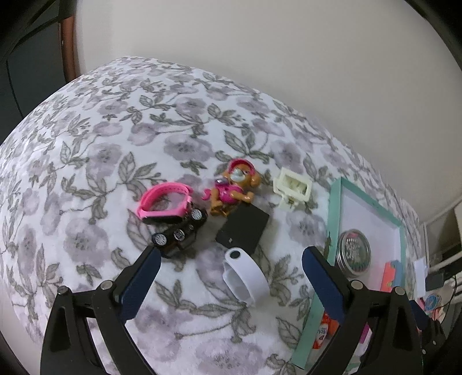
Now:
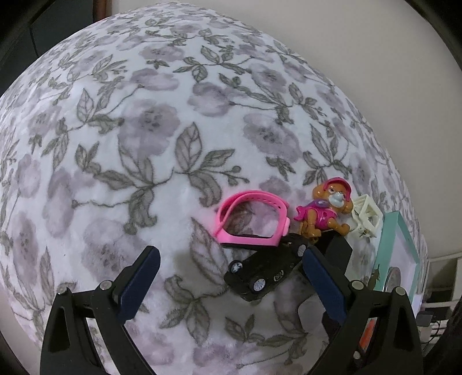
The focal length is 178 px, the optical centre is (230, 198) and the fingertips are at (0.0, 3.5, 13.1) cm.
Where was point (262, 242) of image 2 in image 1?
[167, 214]
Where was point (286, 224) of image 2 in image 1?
[188, 201]
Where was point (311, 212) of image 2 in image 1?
[213, 190]
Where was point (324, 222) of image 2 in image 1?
[227, 195]
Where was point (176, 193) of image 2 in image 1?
[119, 196]
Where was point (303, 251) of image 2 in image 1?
[199, 216]
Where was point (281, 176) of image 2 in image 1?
[193, 172]
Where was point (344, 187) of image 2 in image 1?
[247, 165]
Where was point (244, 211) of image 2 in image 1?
[162, 200]
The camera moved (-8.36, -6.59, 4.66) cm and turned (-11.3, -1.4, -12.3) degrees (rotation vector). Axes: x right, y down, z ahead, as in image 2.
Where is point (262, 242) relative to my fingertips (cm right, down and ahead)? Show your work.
Match in image 1: (167, 214)
Lens distortion: small
Without the rotation = (167, 214) rotated by (11.3, 1.4, 12.3) degrees = (173, 166)
Disparity in x = 173 - 262 = -89 px
Pixels from centre = 173 - 230 = -57 px
Depth = (focal length * move right - pixels from centre * move ahead) / disparity = (178 * (-8.36) - (-57) * 4.66) / (-89) = (-1488.08 - (-265.62)) / (-89) = -1222.46 / (-89) = 13.7 cm
Right of the camera ~ 2.6 cm
Down from the camera ~ 3.6 cm
Offset = (right, down, depth) - fingertips = (2.6, 3.6, 13.7) - (0.0, 3.5, 13.1) = (2.6, 0.1, 0.6) cm
Between the fingers? maybe
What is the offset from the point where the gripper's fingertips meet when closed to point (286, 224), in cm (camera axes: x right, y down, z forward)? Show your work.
Match in image 1: (188, 201)
Lens distortion: small
Without the rotation = (188, 201) rotated by (11.3, 1.4, 12.3) degrees = (196, 157)
Disparity in x = 196 - 286 = -90 px
Pixels from centre = 196 - 230 = -34 px
Depth = (focal length * move right - pixels from centre * move ahead) / disparity = (178 * (-8.36) - (-34) * 4.66) / (-90) = (-1488.08 - (-158.44)) / (-90) = -1329.64 / (-90) = 14.8 cm
Right of the camera ~ 4.9 cm
Down from the camera ~ 2.3 cm
Offset = (right, down, depth) - fingertips = (4.9, 2.3, 14.8) - (0.0, 3.5, 13.1) = (4.9, -1.2, 1.7) cm
Between the fingers? no
